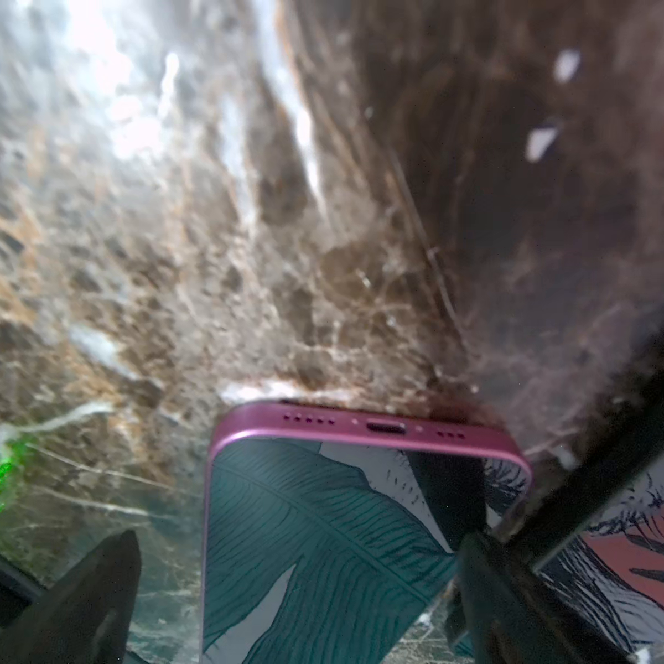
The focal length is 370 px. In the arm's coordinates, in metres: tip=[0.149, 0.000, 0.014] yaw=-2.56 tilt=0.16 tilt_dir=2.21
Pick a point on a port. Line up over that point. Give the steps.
Port: at (384, 427)
Going straight down, the gripper lands at: (295, 547)
Gap right in the image ≈ 0.018 m
Gap up in the image ≈ 0.037 m
Image right, in the arm's axes = (cos(yaw), sin(yaw)) = (cos(-2.56), sin(-2.56)) = (-0.836, -0.549)
Image up, in the arm's axes = (-sin(yaw), cos(yaw)) = (0.549, -0.836)
Move = gap right × image right + gap up × image up = 0.018 × (-0.836, -0.549) + 0.037 × (0.549, -0.836) = (0.005, -0.041) m
New position = tip + move = (0.149, 0.000) + (0.005, -0.041) = (0.154, -0.041) m
Length of the move = √(0.005² + (-0.041)²) = 0.041 m
Already lined up (within 0.02 m)? 0.041 ≥ 0.02, so no
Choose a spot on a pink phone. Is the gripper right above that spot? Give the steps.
Pink phone: at (348, 499)
Going straight down, the gripper lands at: (295, 547)
Gap right in the image ≈ 0.012 m
Gap up in the image ≈ 0.018 m
Image right, in the arm's axes = (cos(yaw), sin(yaw)) = (cos(-2.56), sin(-2.56)) = (-0.836, -0.549)
Image up, in the arm's axes = (-sin(yaw), cos(yaw)) = (0.549, -0.836)
Move = gap right × image right + gap up × image up = 0.012 × (-0.836, -0.549) + 0.018 × (0.549, -0.836) = (0.000, -0.022) m
New position = tip + move = (0.149, 0.000) + (0.000, -0.022) = (0.149, -0.022) m
Length of the move = √(0.000² + (-0.022)²) = 0.022 m
Lined up (within 0.02 m)? 0.022 ≥ 0.02, so no
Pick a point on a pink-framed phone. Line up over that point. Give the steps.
Pink-framed phone: at (255, 420)
Going straight down, the gripper lands at: (295, 547)
Gap right in the image ≈ -0.008 m
Gap up in the image ≈ 0.040 m
Image right, in the arm's axes = (cos(yaw), sin(yaw)) = (cos(-2.56), sin(-2.56)) = (-0.836, -0.549)
Image up, in the arm's axes = (-sin(yaw), cos(yaw)) = (0.549, -0.836)
Move = gap right × image right + gap up × image up = -0.008 × (-0.836, -0.549) + 0.040 × (0.549, -0.836) = (0.029, -0.029) m
New position = tip + move = (0.149, 0.000) + (0.029, -0.029) = (0.178, -0.029) m
Length of the move = √(0.029² + (-0.029)²) = 0.041 m
Already lined up (within 0.02 m)? 0.041 ≥ 0.02, so no
